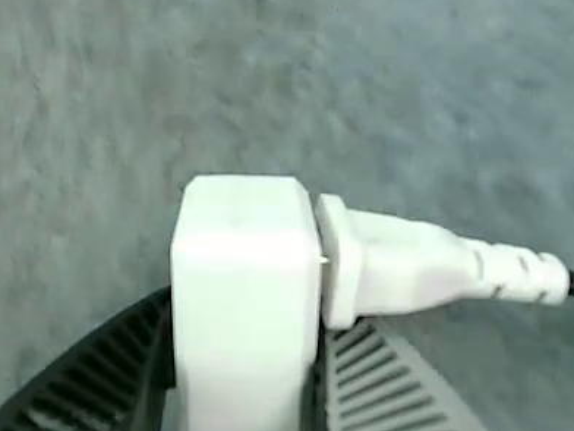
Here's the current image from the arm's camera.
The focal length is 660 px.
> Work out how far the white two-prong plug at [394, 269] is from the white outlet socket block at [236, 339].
Straight line: 2.7 cm.
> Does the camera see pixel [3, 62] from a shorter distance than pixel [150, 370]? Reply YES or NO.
NO
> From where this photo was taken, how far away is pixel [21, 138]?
Looks like 18.2 cm.
